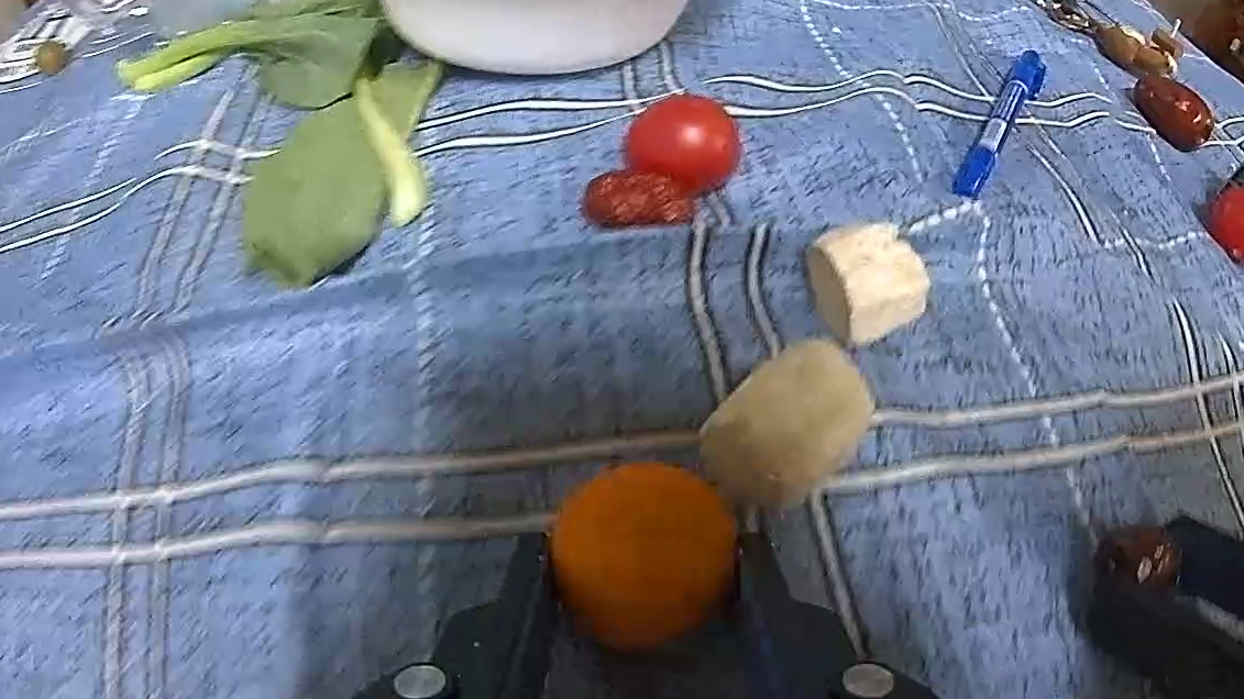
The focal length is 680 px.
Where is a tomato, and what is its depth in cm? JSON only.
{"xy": [680, 141], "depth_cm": 17.8}
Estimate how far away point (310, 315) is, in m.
0.160
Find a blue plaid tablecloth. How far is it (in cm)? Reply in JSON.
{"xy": [95, 403], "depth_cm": 14.5}
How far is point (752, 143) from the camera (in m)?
0.205
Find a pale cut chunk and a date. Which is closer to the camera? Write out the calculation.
Pale cut chunk: pixel (784, 422), depth ~ 12.9 cm
Date: pixel (635, 200), depth ~ 17.4 cm
Comparison: 12.9 < 17.4
Closer: pale cut chunk
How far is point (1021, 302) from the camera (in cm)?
17.8
